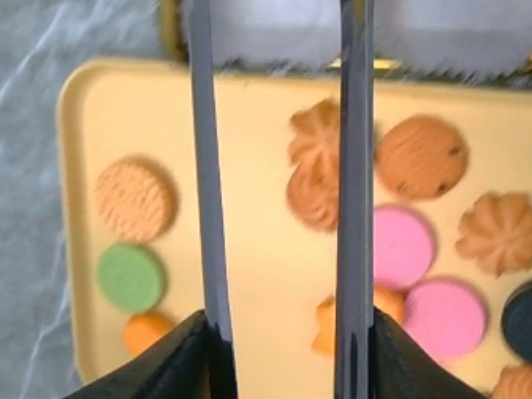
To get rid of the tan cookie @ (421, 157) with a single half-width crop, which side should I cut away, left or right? right
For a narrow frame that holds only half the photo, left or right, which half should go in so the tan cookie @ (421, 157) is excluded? left
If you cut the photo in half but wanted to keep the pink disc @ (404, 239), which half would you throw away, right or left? left
